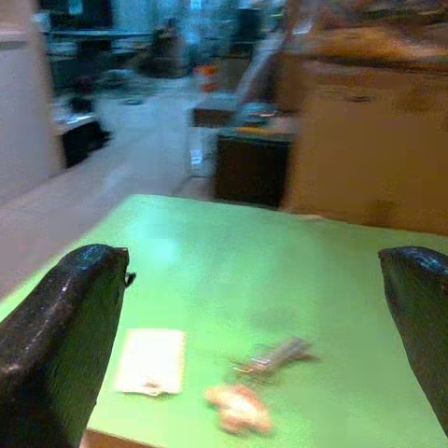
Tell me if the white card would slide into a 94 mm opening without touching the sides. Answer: Yes
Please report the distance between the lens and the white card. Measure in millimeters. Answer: 371
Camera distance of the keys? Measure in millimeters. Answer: 376
